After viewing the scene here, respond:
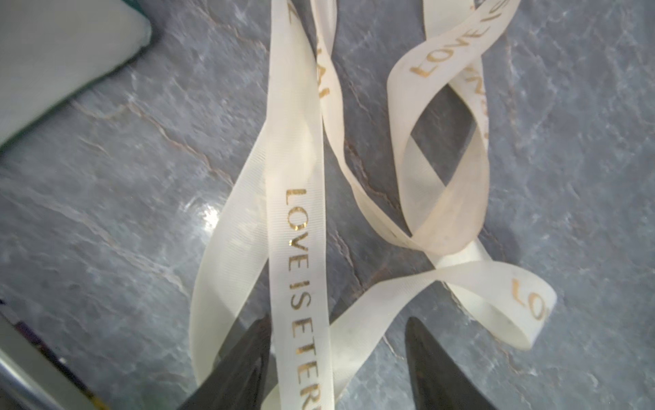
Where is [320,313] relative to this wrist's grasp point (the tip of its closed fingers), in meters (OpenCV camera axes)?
(-0.004, -0.003, 0.012)

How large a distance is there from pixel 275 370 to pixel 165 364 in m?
0.049

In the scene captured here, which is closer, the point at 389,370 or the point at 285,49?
the point at 285,49

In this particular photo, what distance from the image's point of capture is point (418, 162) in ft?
0.348

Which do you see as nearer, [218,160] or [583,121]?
[218,160]

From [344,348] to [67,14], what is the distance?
0.145m

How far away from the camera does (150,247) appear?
0.313ft

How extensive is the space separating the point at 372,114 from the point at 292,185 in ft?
0.149

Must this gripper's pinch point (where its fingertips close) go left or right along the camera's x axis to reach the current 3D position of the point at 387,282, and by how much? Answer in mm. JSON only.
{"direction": "right", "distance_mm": 28}

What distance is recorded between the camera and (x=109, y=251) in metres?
0.094

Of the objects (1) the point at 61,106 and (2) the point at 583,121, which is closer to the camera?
(1) the point at 61,106

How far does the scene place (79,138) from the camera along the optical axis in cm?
8.8

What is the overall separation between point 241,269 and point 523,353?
15.6cm

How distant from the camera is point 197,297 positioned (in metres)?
0.098

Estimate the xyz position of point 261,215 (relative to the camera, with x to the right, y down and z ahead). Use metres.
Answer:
(-0.030, 0.006, 0.098)

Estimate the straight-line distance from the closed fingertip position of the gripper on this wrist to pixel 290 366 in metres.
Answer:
0.024

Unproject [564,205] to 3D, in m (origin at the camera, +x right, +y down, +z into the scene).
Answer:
(0.122, 0.002, 0.120)

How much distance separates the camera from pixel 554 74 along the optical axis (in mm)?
112

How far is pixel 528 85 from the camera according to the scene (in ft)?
0.362

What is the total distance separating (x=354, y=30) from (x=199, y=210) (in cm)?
9.6

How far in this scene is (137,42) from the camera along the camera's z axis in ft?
0.273

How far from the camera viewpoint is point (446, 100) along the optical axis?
105 mm

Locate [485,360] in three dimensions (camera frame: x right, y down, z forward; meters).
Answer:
(0.083, 0.080, 0.124)

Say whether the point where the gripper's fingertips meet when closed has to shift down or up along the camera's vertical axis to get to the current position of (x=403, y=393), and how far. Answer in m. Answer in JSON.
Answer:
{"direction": "down", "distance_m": 0.042}

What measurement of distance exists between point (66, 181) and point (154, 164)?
1.26 inches
